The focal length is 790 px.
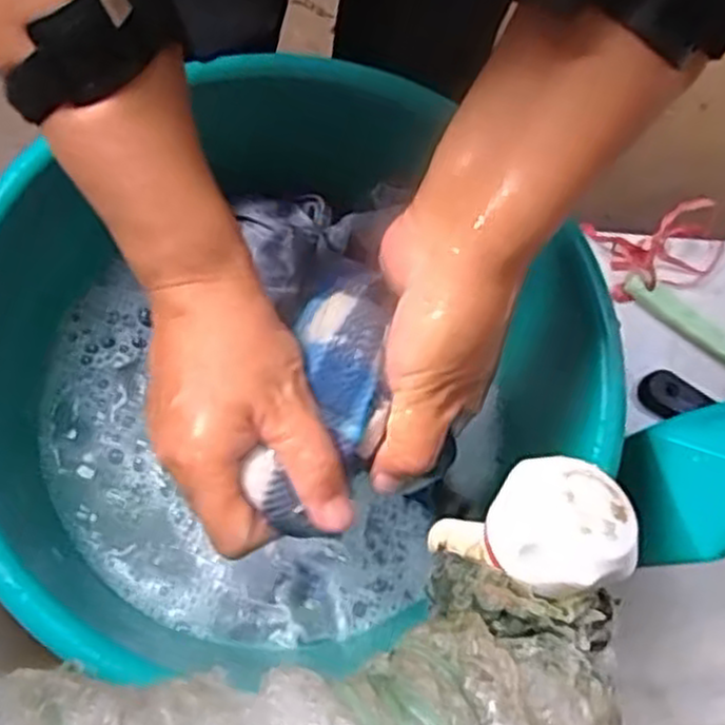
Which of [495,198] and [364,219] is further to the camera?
[364,219]

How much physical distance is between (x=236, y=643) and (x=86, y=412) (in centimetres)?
17.0

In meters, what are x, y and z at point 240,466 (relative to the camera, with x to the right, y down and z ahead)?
(-0.055, 0.046, 0.335)

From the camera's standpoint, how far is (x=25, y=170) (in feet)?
1.323

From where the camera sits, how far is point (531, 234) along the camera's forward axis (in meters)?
0.328

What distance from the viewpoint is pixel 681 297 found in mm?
709

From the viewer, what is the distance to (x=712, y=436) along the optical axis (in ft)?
1.473

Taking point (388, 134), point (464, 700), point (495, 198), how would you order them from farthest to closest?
point (388, 134), point (495, 198), point (464, 700)

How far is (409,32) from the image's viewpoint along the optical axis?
51.8cm

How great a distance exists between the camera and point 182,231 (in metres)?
0.328

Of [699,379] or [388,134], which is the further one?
[699,379]

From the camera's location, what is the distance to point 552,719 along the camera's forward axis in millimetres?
240

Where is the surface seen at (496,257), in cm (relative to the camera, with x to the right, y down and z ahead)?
(5.2, -4.1, 33.0)

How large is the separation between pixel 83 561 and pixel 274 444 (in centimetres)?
19.3

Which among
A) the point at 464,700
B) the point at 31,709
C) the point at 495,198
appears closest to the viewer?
the point at 31,709

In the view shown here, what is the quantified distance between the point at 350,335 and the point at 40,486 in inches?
9.32

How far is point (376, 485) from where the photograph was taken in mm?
360

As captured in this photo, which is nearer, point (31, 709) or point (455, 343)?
point (31, 709)

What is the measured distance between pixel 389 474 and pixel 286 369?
0.066m

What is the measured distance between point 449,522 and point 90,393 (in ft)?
0.900

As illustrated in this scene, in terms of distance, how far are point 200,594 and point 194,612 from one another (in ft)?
0.036

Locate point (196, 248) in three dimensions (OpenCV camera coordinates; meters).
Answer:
(-0.073, -0.048, 0.331)

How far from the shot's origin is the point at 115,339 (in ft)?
1.639
